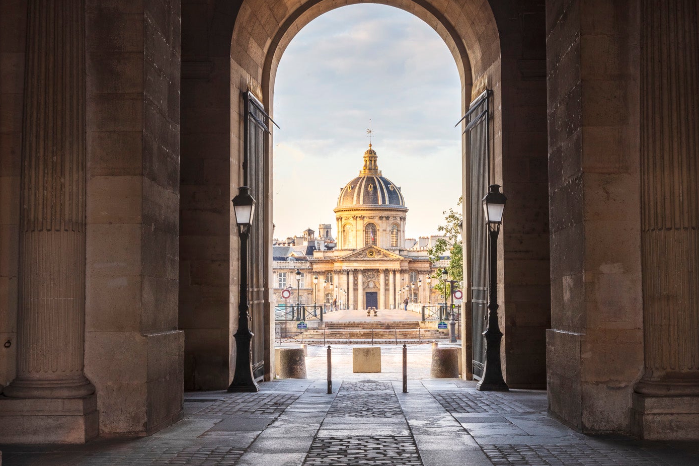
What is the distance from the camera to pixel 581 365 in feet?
36.7

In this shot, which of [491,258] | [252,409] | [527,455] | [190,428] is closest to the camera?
[527,455]

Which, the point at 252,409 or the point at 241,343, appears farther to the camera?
the point at 241,343

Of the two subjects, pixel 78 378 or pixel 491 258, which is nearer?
pixel 78 378

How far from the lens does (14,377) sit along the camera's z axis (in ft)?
35.9

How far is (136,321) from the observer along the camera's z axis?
1110 cm

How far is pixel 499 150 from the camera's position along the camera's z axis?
19.0m

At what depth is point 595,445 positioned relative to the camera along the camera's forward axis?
1020cm

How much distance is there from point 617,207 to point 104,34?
6616 mm

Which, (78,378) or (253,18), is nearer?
(78,378)

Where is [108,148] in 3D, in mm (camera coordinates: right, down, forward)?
(-2898, -1022, 11223)

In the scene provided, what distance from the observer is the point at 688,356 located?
10711 mm

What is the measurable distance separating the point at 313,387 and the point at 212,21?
7.75 meters

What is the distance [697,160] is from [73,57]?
294 inches

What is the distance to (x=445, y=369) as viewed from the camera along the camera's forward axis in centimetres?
2372

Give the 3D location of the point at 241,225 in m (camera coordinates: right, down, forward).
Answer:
(-2.09, -0.14, 17.98)

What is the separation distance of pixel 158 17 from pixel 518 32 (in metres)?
8.76

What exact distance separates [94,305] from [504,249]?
32.4ft

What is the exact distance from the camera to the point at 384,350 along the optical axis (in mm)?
45418

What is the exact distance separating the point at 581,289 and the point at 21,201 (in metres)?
6.77

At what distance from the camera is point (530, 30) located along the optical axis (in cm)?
1842

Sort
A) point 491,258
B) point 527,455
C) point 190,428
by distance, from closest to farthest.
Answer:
1. point 527,455
2. point 190,428
3. point 491,258

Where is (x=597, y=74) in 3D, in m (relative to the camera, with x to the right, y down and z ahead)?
(3.07, -1.96, 11.38)
